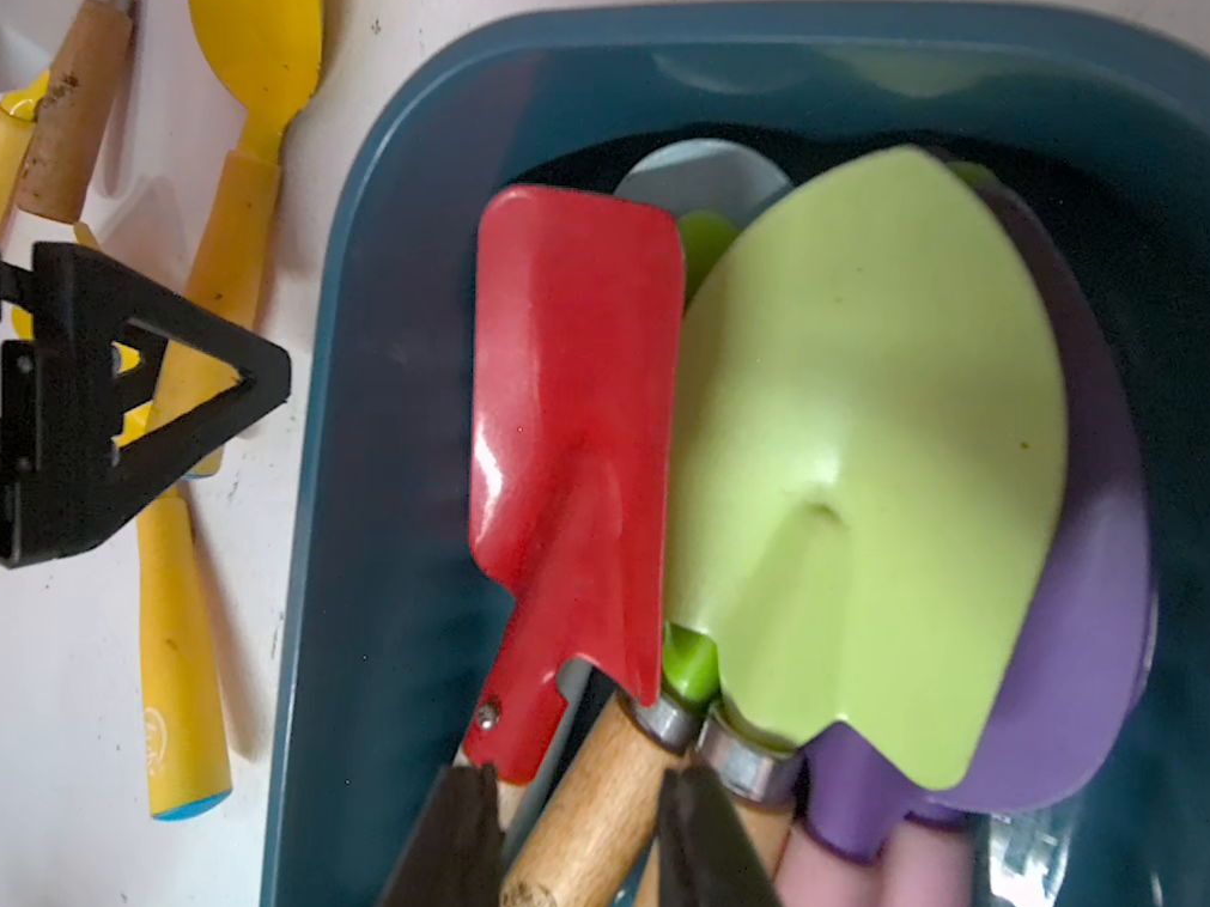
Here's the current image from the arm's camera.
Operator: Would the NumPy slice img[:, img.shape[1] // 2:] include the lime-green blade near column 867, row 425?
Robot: yes
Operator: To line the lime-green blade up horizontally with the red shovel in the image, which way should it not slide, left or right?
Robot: right
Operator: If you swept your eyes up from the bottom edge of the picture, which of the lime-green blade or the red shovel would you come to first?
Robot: the lime-green blade
